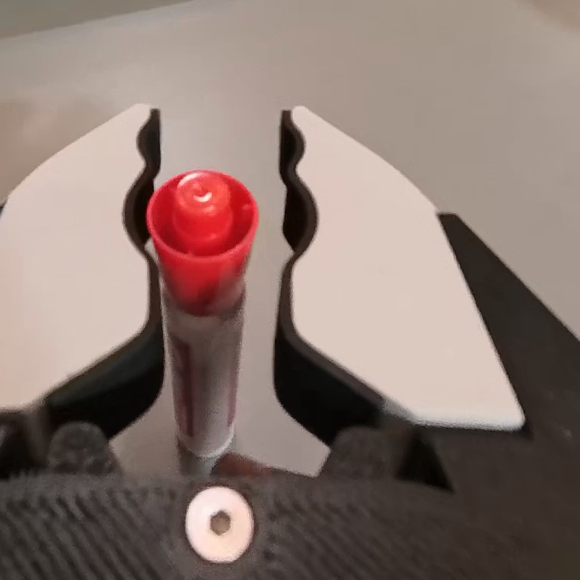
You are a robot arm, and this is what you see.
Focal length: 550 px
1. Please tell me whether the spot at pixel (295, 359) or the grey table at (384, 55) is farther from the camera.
The grey table at (384, 55)
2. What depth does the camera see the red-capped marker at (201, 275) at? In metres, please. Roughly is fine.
About 0.09 metres
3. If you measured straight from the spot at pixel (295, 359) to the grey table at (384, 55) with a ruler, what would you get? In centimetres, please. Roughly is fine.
About 26 centimetres
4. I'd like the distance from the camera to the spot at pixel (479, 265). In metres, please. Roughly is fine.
About 0.09 metres
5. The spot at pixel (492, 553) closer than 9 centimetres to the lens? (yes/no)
Yes
